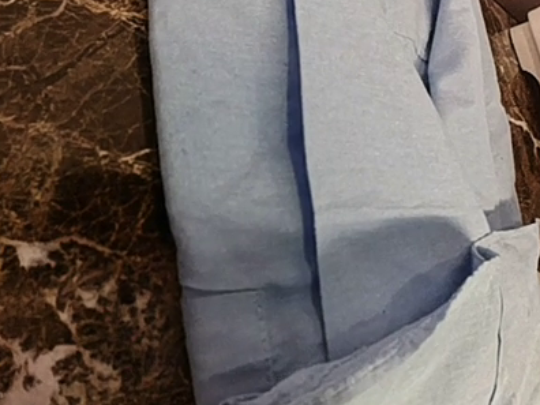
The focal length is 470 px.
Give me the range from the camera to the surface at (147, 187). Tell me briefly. Somewhere near 5.1 inches.
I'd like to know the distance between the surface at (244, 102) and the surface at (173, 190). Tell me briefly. I'd say 1.4 inches.
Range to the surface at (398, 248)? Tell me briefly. That's 6.4 inches.
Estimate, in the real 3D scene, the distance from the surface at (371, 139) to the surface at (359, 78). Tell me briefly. They're about 0.9 inches apart.
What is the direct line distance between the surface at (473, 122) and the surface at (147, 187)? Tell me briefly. About 7.3 inches.
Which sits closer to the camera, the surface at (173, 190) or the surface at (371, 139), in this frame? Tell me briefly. Pretty sure it's the surface at (173, 190).
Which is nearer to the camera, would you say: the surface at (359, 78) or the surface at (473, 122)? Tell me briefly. The closer one is the surface at (359, 78).
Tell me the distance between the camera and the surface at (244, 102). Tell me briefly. About 5.6 inches.
